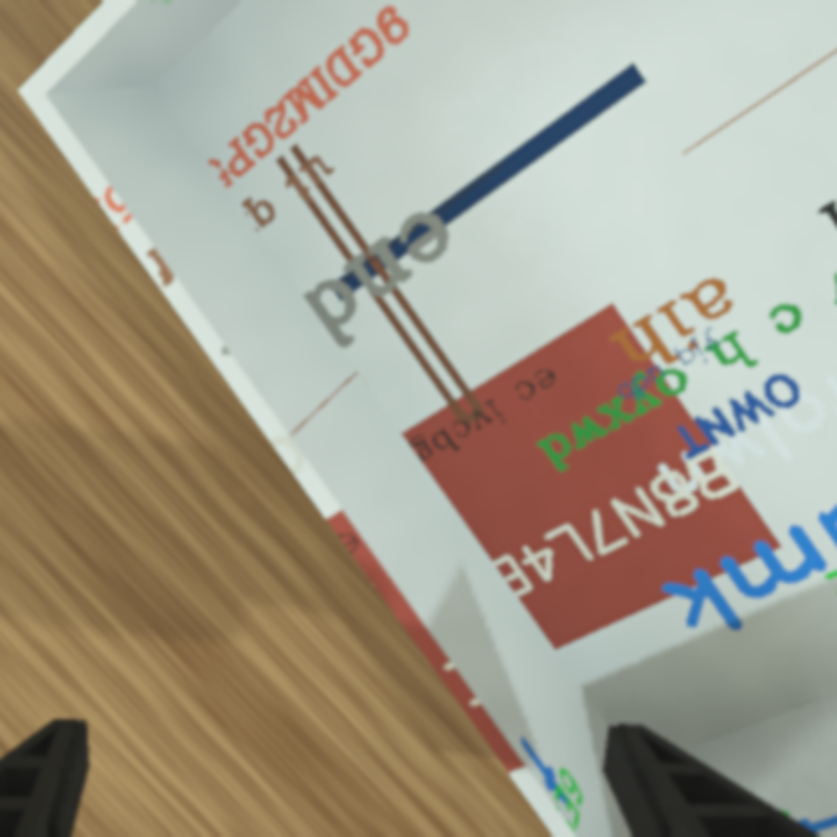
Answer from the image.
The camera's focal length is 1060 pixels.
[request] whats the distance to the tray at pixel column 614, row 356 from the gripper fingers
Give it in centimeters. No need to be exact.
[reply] About 7 cm from the tray at pixel column 614, row 356.
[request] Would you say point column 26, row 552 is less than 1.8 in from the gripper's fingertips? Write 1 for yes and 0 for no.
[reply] 0
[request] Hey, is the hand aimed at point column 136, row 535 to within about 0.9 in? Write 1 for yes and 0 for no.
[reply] 0
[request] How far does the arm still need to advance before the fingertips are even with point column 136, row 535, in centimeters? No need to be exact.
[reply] Roughly 8 cm.
